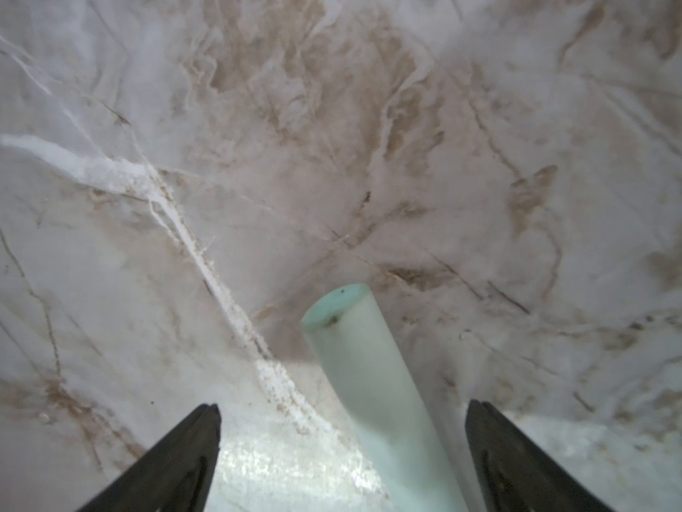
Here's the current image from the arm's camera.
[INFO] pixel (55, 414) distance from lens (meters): 0.131
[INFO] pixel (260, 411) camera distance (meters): 0.114
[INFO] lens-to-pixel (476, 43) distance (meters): 0.090
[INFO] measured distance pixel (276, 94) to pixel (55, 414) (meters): 0.162
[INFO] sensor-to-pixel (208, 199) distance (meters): 0.109
